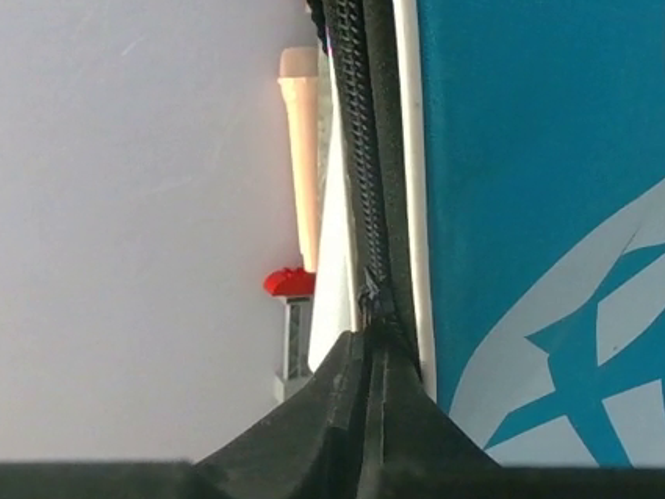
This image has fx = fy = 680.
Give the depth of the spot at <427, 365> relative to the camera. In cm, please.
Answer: Roughly 12.8 cm
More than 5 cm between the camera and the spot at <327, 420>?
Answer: Yes
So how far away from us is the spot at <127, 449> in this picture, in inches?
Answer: Roughly 29.8 in
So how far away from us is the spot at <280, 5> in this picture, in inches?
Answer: Roughly 27.7 in
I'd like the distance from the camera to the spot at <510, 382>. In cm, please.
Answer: Roughly 15.5 cm
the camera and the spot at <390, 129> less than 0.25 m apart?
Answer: Yes
